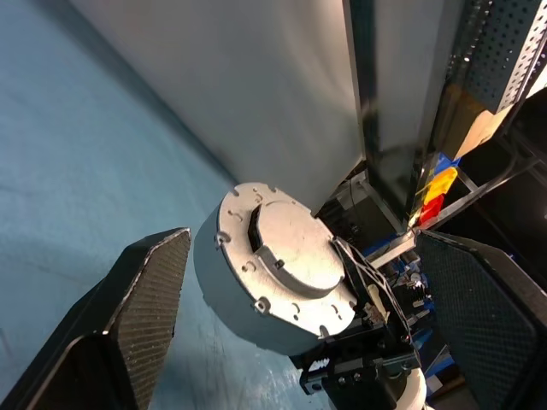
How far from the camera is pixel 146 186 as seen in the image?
1.206 feet

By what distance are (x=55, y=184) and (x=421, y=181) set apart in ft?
3.490

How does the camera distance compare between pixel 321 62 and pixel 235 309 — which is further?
pixel 321 62

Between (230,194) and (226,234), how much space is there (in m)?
0.029

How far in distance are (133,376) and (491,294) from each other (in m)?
0.074

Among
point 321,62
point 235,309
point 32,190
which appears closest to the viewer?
point 235,309

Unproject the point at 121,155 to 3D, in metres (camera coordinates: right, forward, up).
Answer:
(-0.160, 0.356, 0.057)

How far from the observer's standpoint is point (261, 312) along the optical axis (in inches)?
4.77

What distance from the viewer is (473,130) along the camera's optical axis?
30.63 inches

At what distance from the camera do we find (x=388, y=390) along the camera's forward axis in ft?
0.588

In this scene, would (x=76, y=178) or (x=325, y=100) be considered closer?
(x=76, y=178)

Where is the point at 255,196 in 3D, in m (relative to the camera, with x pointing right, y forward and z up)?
(-0.009, 0.172, 0.006)

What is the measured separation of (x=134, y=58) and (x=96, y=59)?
104 mm

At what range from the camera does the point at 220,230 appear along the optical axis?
0.436 feet

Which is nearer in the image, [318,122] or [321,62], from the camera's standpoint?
[321,62]

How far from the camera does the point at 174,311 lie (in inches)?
3.58

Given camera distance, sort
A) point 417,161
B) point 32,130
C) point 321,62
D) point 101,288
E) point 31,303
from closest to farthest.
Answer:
point 101,288 → point 31,303 → point 32,130 → point 321,62 → point 417,161

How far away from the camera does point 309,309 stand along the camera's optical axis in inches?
5.47

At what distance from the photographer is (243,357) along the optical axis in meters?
0.309

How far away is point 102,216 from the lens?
258 millimetres

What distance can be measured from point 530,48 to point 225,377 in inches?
26.00

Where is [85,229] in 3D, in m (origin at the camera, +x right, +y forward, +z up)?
(-0.128, 0.228, -0.014)

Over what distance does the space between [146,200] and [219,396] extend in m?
0.202
